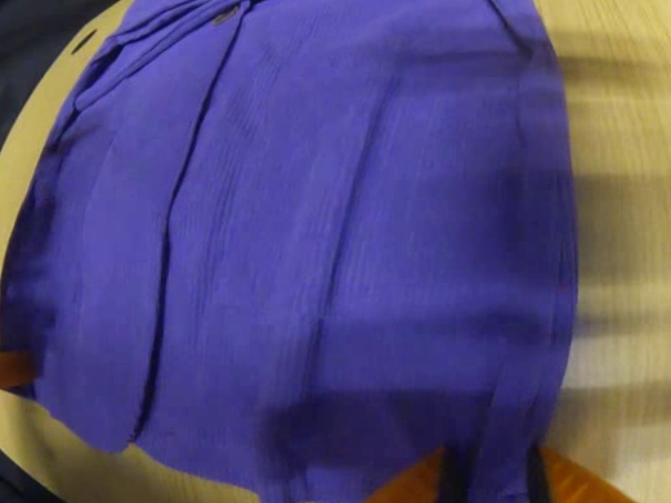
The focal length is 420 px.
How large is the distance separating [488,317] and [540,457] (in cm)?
5.4

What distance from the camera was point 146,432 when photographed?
0.549 feet

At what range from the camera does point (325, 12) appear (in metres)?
0.197

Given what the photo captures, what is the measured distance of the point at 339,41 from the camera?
0.598 feet

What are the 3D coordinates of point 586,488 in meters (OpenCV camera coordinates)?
(0.059, 0.069, 0.074)

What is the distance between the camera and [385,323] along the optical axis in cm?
13.5

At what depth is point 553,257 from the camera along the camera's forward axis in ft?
0.396

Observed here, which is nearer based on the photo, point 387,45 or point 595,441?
point 595,441

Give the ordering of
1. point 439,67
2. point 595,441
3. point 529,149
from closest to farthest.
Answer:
point 595,441, point 529,149, point 439,67

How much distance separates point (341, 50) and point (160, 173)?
109 mm

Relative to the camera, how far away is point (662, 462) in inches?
3.53

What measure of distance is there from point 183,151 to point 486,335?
0.171 m

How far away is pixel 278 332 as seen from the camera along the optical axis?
0.148m

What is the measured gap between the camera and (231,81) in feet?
0.659

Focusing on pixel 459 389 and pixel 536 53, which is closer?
pixel 459 389

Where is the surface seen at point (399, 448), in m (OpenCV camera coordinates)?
(0.018, 0.075, 0.124)

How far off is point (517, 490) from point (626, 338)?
0.234ft

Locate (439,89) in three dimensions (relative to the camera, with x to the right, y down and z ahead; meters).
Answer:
(0.037, -0.076, 0.154)

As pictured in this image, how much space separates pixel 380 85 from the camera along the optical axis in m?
0.163

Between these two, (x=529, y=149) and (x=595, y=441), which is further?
(x=529, y=149)

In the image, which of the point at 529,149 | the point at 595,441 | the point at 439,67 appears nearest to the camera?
the point at 595,441

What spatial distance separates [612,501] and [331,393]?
98mm

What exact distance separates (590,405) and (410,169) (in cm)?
11.5
